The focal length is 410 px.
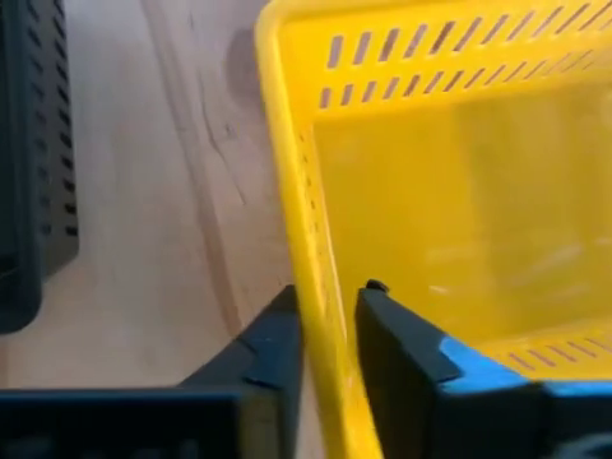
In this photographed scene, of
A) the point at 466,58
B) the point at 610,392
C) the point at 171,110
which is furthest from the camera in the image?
the point at 171,110

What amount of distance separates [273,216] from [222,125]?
0.036m

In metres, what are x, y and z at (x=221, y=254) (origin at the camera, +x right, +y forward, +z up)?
(-0.029, 0.141, -0.008)

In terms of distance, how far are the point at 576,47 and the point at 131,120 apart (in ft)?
0.462

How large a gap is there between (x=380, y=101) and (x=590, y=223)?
87mm

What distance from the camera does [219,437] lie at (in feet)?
0.115

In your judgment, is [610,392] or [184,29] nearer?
[610,392]

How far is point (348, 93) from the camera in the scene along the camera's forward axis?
0.407 ft

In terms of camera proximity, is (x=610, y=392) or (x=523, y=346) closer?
(x=610, y=392)

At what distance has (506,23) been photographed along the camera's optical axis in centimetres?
10.5

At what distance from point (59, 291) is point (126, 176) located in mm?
45

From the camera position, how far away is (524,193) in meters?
0.146

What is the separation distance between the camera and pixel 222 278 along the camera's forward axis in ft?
0.463

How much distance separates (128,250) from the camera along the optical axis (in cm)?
13.8

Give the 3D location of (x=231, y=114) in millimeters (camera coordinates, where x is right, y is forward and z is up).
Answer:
(-26, 142, 40)

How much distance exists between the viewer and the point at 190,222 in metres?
0.140

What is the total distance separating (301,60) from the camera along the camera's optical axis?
0.101 meters

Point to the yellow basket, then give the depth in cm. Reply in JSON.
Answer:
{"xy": [490, 191], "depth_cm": 14.5}
